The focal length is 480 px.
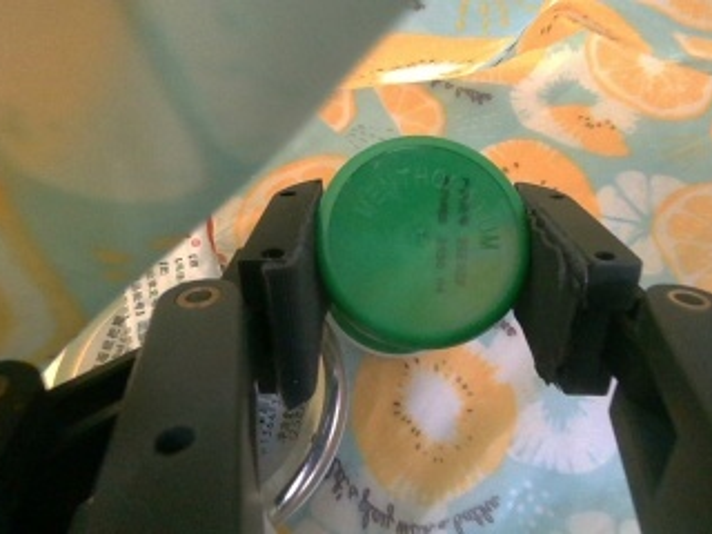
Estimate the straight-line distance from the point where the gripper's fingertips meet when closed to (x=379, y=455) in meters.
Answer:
0.059

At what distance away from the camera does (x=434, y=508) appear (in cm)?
12.2

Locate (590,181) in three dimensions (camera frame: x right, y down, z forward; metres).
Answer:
(0.081, -0.029, 0.160)

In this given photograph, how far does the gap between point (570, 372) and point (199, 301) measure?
60mm

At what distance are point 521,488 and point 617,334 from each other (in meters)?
0.071

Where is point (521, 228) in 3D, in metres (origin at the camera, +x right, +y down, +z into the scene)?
(0.029, -0.007, 0.084)

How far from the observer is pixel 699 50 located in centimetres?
17.9

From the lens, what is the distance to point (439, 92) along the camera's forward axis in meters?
0.173

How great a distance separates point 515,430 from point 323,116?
0.386ft

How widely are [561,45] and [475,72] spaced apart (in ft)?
0.124

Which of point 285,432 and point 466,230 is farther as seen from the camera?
point 285,432

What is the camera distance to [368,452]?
128mm

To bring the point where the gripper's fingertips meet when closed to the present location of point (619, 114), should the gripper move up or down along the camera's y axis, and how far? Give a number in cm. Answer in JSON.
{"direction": "up", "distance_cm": 5.1}

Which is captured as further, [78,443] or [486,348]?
[486,348]

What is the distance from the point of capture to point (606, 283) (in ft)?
0.220

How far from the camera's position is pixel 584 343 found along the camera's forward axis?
0.242 ft

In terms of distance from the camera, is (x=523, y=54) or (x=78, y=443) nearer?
(x=78, y=443)

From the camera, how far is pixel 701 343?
59mm

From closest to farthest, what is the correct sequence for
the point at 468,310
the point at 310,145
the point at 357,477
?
1. the point at 468,310
2. the point at 357,477
3. the point at 310,145

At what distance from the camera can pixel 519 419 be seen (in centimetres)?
13.1

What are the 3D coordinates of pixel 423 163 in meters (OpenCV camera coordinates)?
(0.012, -0.018, 0.082)

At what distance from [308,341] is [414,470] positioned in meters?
0.067

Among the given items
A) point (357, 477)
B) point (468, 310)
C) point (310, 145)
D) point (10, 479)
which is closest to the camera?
point (10, 479)

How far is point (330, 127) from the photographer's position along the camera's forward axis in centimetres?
16.7

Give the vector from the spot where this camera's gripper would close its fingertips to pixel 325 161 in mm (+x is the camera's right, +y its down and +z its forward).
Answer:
(-21, -31, 56)

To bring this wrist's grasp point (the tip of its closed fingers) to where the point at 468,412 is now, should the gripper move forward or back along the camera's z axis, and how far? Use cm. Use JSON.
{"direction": "forward", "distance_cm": 2.5}

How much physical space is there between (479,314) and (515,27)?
5.94 inches
